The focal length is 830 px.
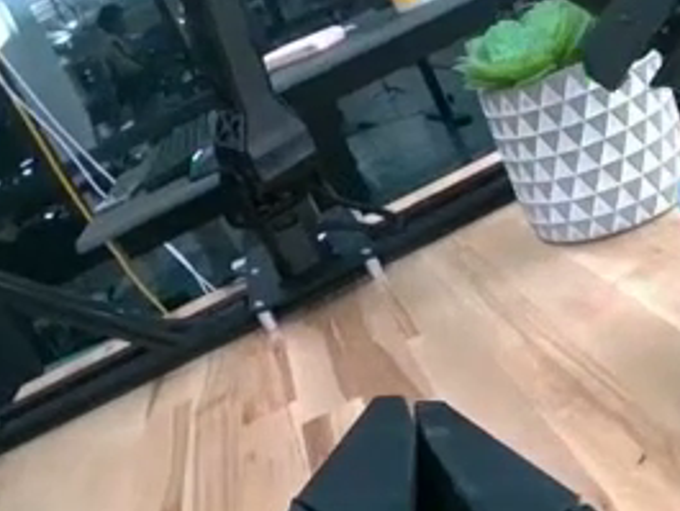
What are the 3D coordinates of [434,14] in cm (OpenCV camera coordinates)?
(15.3, -38.9, 136.2)

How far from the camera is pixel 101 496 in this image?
599 mm

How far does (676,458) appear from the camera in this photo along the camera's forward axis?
363mm

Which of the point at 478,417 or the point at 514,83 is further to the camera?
the point at 514,83

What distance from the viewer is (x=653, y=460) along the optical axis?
369 millimetres

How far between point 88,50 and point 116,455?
10.395ft

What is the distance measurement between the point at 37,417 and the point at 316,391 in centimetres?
34.5

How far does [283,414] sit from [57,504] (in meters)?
0.191

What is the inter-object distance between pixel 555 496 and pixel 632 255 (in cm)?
53.0

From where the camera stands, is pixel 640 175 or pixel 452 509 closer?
pixel 452 509

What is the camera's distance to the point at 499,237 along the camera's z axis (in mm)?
722

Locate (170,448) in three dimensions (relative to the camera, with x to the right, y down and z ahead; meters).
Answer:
(-0.129, 0.146, 0.627)

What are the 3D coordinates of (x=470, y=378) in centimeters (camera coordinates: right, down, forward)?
(8.1, 7.7, 51.5)

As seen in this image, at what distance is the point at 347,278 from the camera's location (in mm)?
785

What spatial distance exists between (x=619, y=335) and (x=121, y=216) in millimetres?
1125

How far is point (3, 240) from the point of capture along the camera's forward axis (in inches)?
143.57

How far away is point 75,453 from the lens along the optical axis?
705 mm

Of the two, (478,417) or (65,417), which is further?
(65,417)

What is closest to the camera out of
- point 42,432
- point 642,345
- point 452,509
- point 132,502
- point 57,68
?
point 452,509

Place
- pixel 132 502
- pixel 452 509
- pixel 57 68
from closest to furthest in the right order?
1. pixel 452 509
2. pixel 132 502
3. pixel 57 68

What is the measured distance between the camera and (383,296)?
715 mm

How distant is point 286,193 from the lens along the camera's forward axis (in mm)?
745

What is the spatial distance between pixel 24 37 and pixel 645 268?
11.296ft
